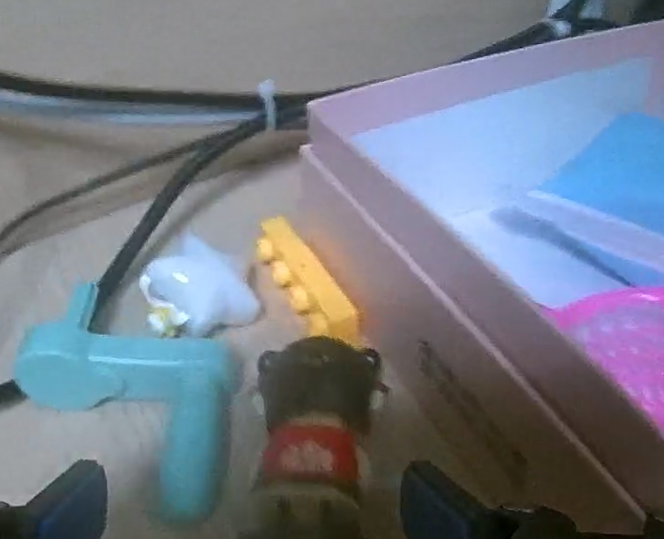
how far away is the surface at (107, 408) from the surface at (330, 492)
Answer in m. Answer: Estimated: 0.086 m.
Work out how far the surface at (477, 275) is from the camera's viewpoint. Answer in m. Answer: That's 0.146 m.
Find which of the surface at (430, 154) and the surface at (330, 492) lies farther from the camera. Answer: The surface at (430, 154) is the farther one.
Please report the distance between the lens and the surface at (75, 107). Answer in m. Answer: Its depth is about 0.221 m.
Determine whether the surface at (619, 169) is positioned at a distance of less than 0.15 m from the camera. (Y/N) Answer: N
